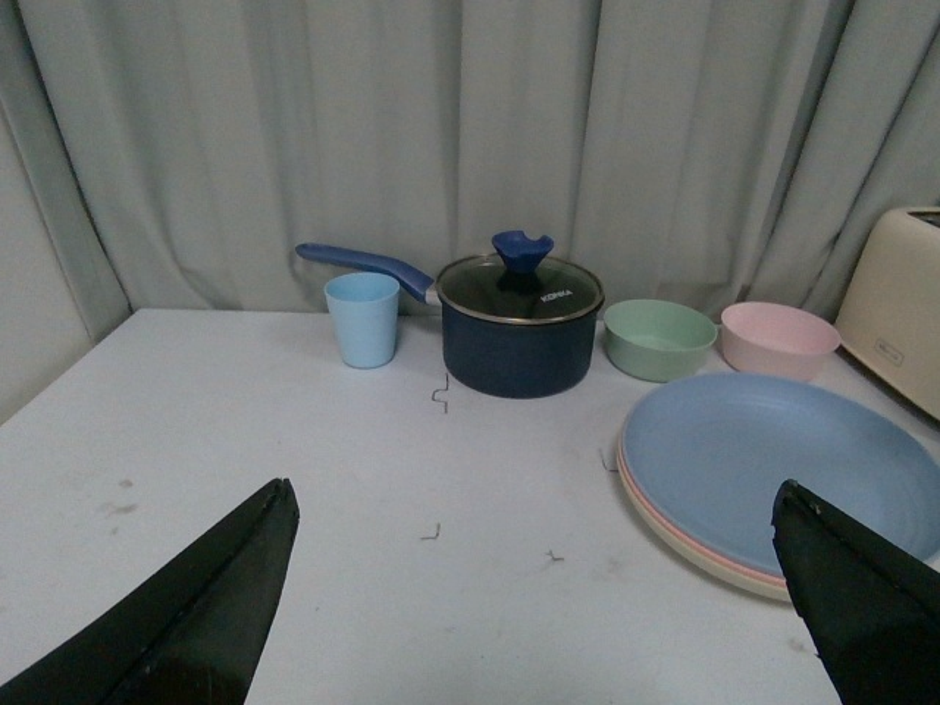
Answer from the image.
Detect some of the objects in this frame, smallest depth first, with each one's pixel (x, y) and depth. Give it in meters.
1. blue plate: [711, 454], 0.495 m
2. dark blue saucepan: [530, 341], 0.535 m
3. light blue cup: [363, 306], 0.567 m
4. beige toaster: [887, 319], 0.594 m
5. grey curtain: [708, 156], 0.605 m
6. grey curtain: [100, 300], 0.664 m
7. pink bowl: [771, 338], 0.670 m
8. green bowl: [646, 340], 0.676 m

